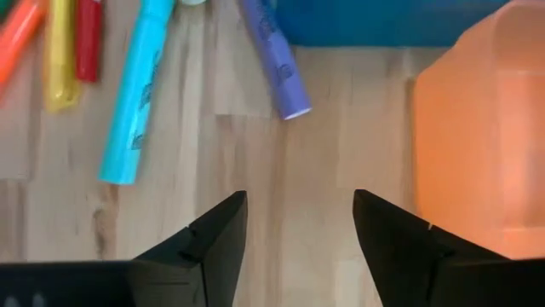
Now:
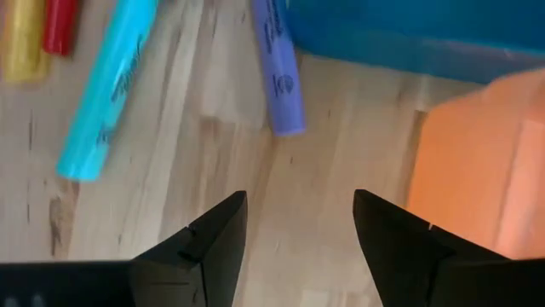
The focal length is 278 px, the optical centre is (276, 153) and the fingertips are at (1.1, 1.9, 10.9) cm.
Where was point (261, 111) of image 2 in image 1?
[267, 102]
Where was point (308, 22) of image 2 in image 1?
[296, 17]
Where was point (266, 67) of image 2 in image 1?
[266, 62]
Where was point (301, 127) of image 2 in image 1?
[307, 107]
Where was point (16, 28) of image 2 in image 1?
[53, 62]
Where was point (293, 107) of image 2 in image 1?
[296, 91]
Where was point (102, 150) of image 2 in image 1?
[135, 156]
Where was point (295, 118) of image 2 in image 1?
[300, 100]
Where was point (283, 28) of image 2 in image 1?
[275, 27]
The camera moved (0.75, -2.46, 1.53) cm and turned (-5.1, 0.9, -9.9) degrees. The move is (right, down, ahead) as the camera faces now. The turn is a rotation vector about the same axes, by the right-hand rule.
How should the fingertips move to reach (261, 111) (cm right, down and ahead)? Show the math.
Match in image 1: (267, 102)
Lens distortion: small
Without the rotation = (267, 102) rotated by (5.1, -0.9, 9.9) degrees = (274, 75)
Shift in y = 75 - 111 = -36 px
Pixels from centre = 75 - 153 = -78 px
Depth = (focal length × move down - pixels from centre × move ahead) / shift = (278 × (-2.46) - (-78) × 1.53) / (-36) = (-683.88 - (-119.34)) / (-36) = -564.54 / (-36) = 15.7 cm
Right of the camera = (x - centre x) × depth / focal length = (261 - 276) × 15.7 / 278 = -0.8 cm
Down from the camera = (y - centre y) × depth / focal length = (111 - 153) × 15.7 / 278 = -2.4 cm
Offset = (right, down, depth) - fingertips = (-0.8, -2.4, 15.7) - (1.1, 1.9, 10.9) = (-1.9, -4.3, 4.8) cm
Between the fingers? no
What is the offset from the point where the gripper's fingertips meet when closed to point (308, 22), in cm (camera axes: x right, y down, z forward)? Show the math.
Match in image 1: (296, 17)
Lens distortion: small
Without the rotation = (296, 17) rotated by (5.1, -0.9, 9.9) degrees = (319, -9)
Shift in y = -9 - 22 = -31 px
Pixels from centre = -9 - 153 = -162 px
Depth = (focal length × move down - pixels from centre × move ahead) / shift = (278 × (-2.46) - (-162) × 1.53) / (-31) = (-683.88 - (-247.86)) / (-31) = -436.02 / (-31) = 14.1 cm
Right of the camera = (x - centre x) × depth / focal length = (308 - 276) × 14.1 / 278 = 1.6 cm
Down from the camera = (y - centre y) × depth / focal length = (22 - 153) × 14.1 / 278 = -6.6 cm
Offset = (right, down, depth) - fingertips = (1.6, -6.6, 14.1) - (1.1, 1.9, 10.9) = (0.5, -8.5, 3.2) cm
Between the fingers? no
